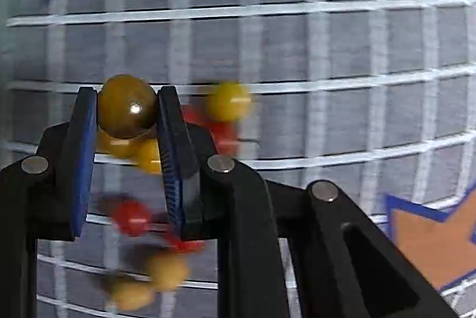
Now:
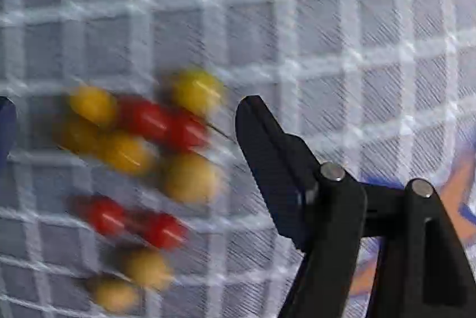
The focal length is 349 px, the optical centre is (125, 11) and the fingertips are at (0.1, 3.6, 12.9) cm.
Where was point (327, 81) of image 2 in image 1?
[354, 99]
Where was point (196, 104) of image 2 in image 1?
[229, 115]
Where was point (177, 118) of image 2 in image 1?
[209, 127]
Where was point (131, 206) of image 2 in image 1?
[156, 207]
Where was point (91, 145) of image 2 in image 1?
[124, 147]
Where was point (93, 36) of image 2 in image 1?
[134, 45]
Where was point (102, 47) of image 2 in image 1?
[142, 55]
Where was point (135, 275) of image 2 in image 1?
[154, 276]
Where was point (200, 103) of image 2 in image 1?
[233, 114]
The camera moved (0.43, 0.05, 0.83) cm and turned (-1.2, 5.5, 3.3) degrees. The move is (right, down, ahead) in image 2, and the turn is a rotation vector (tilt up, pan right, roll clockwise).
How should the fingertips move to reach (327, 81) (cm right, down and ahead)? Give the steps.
Same point in image 1: (354, 99)
Lens distortion: too large to triangulate
Depth ~ 16.0 cm
Right of the camera ~ 10.8 cm
Down from the camera ~ 3.7 cm
Offset = (right, down, depth) - fingertips = (10.8, 3.7, 16.0) - (0.1, 3.6, 12.9) = (10.7, 0.1, 3.1) cm
Between the fingers? no
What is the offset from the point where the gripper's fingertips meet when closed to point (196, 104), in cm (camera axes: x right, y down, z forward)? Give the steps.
Same point in image 1: (229, 115)
Lens distortion: small
Corrected for the turn = (229, 115) rotated by (1.2, -5.5, -3.3) degrees = (198, 100)
Parallax in y = 100 - 104 = -4 px, too small to triangulate
Depth ~ 16.0 cm
Right of the camera ~ 3.4 cm
Down from the camera ~ 4.4 cm
Offset = (right, down, depth) - fingertips = (3.4, 4.4, 16.0) - (0.1, 3.6, 12.9) = (3.3, 0.8, 3.1) cm
Between the fingers? no
